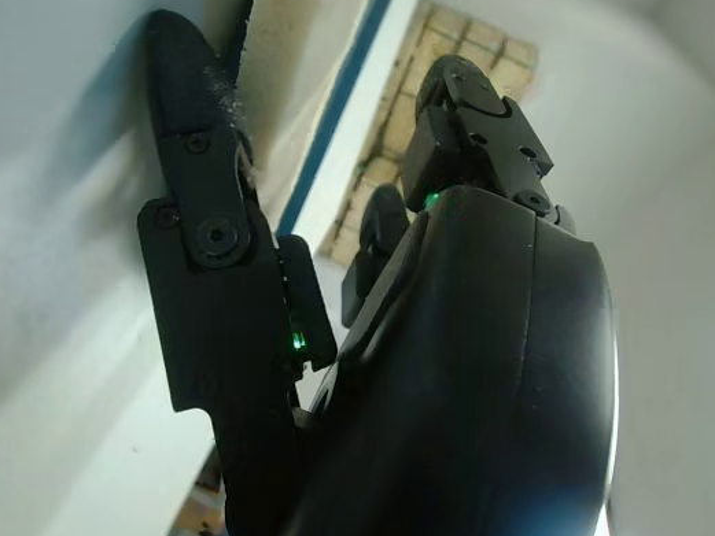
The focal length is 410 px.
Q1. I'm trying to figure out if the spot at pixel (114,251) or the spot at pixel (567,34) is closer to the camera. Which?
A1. spot at pixel (114,251)

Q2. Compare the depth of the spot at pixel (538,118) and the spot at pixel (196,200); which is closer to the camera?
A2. spot at pixel (196,200)

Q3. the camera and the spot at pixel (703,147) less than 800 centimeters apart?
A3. Yes.

